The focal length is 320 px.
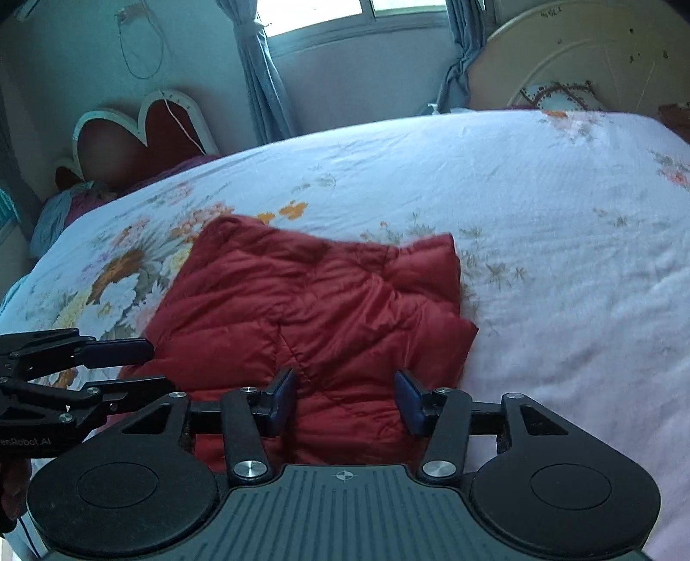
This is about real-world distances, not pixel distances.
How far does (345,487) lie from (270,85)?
1476 mm

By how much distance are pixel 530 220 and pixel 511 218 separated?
0.91 inches

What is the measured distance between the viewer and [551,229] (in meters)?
0.305

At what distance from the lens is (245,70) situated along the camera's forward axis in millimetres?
1082

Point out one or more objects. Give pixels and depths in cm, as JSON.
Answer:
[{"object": "heart-shaped cushion", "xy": [142, 143], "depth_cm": 140.5}]

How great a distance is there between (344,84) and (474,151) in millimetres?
1144

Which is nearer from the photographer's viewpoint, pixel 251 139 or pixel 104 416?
pixel 104 416

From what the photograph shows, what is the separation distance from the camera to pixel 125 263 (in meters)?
0.481

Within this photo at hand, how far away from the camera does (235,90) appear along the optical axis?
127.0cm

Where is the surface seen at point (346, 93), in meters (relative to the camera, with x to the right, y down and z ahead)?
(0.003, -0.975, 1.304)

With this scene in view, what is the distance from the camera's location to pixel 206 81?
1226 mm

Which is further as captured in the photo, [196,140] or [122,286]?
[196,140]

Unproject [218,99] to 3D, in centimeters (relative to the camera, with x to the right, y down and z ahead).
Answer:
(-64.2, -100.9, 130.8)

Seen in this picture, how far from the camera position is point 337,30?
107.5 cm

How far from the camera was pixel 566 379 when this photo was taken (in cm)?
20.0

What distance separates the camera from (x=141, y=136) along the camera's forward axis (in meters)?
1.373

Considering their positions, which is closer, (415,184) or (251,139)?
(415,184)

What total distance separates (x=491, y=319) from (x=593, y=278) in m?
0.129
